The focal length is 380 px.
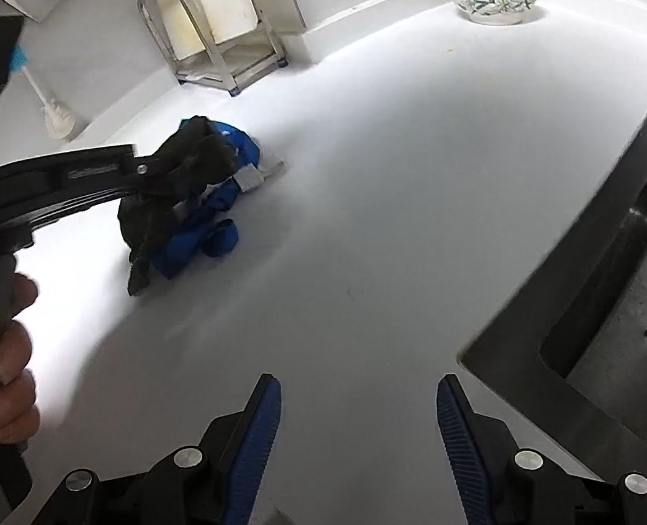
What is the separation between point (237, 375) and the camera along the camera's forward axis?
17.5 cm

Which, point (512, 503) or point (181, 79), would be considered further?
point (181, 79)

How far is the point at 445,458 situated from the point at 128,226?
0.229 metres

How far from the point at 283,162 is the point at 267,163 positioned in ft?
0.043

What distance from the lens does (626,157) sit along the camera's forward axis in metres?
0.178

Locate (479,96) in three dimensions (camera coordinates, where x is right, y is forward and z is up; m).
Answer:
(0.117, 0.258, 0.131)

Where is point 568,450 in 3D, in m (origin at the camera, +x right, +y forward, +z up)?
(0.089, 0.106, -0.068)

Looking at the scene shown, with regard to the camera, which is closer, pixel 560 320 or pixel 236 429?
pixel 236 429

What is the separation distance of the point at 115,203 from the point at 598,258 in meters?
0.400

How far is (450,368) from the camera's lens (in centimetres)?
14.3

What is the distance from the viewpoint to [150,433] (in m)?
0.169

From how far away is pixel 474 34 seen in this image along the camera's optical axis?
0.345 meters

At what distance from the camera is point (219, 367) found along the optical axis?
0.181m

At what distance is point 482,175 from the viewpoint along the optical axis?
204 mm

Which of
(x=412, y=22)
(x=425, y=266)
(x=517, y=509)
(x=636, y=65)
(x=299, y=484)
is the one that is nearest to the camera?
(x=517, y=509)

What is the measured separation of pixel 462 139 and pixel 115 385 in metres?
0.267

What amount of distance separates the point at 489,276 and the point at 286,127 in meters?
0.218

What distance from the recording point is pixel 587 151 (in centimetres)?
19.1

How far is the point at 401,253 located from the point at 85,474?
0.536 ft

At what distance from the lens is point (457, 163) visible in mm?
216

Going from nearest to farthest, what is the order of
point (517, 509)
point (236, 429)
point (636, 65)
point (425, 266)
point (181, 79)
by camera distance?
1. point (517, 509)
2. point (236, 429)
3. point (425, 266)
4. point (636, 65)
5. point (181, 79)

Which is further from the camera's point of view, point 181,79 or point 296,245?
point 181,79

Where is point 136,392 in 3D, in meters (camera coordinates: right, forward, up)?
(-0.108, 0.189, -0.070)
